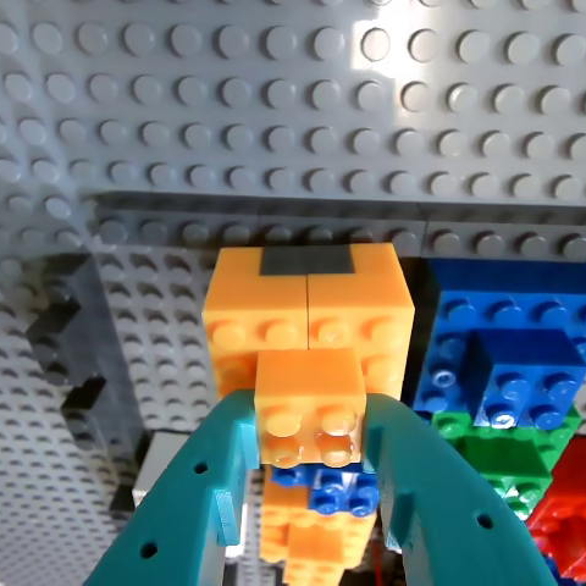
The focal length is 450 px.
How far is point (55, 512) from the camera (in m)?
0.18
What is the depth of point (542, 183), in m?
0.09
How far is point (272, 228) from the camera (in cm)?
8.4
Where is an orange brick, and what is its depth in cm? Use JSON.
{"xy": [310, 396], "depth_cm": 6.8}
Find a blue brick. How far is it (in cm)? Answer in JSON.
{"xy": [521, 377], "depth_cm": 7.6}
